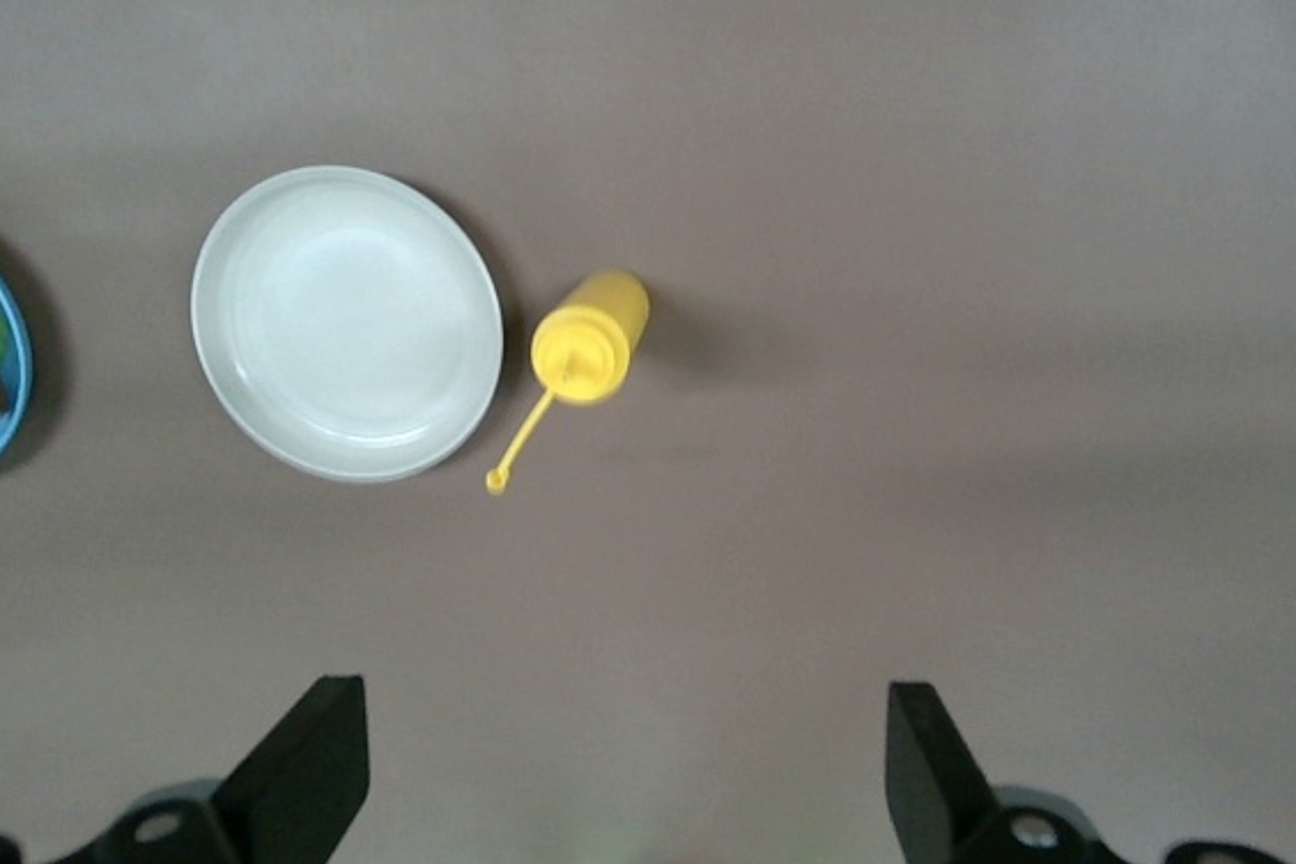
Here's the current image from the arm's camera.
I need the width of the plate near (348, 322). (Unit: m) Roughly is fine.
about 0.20 m

I need to know which is nearer the camera, the yellow squeeze bottle or the plate near (348, 322).
the yellow squeeze bottle

What's the spatial distance between the plate near (348, 322) and the yellow squeeze bottle near (587, 338) in m? Roughly is fine.
about 0.23 m

